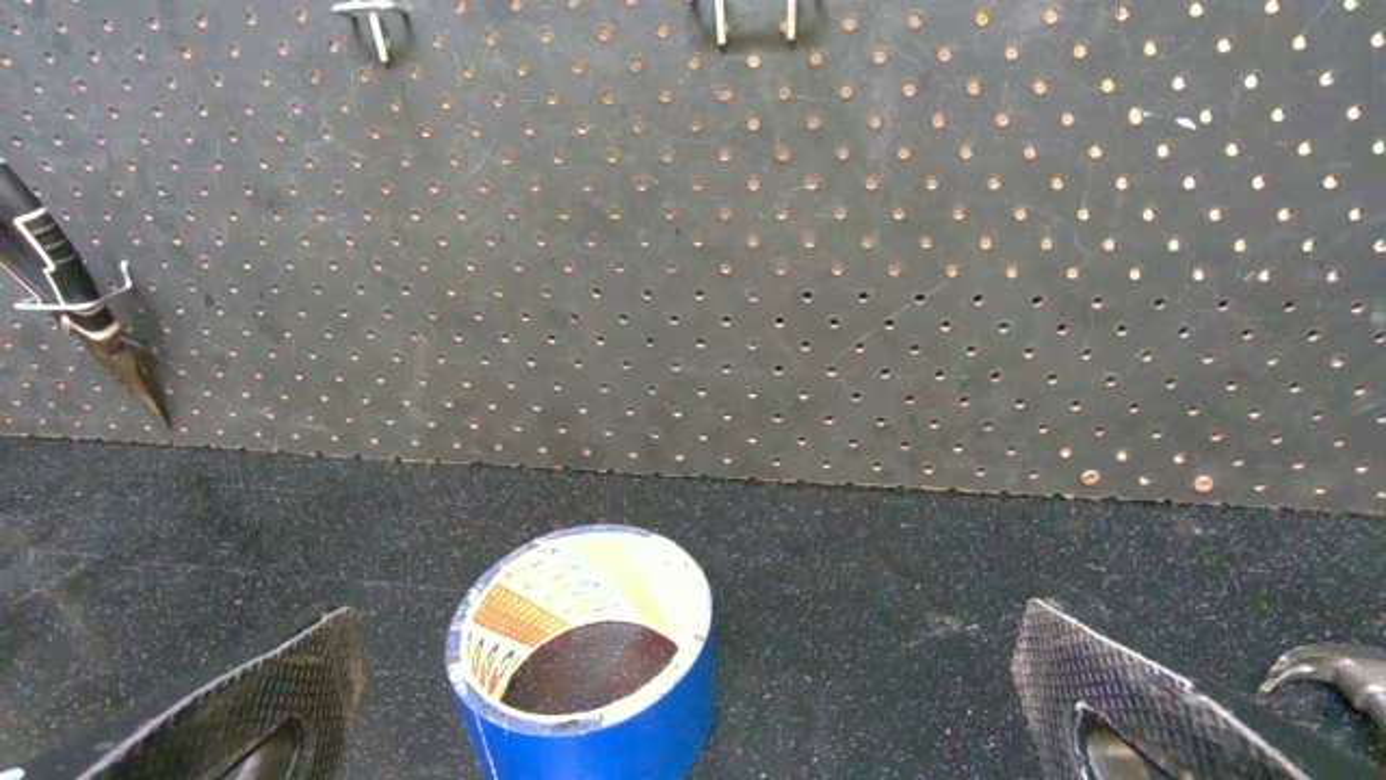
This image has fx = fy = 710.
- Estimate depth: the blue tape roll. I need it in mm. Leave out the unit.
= 274
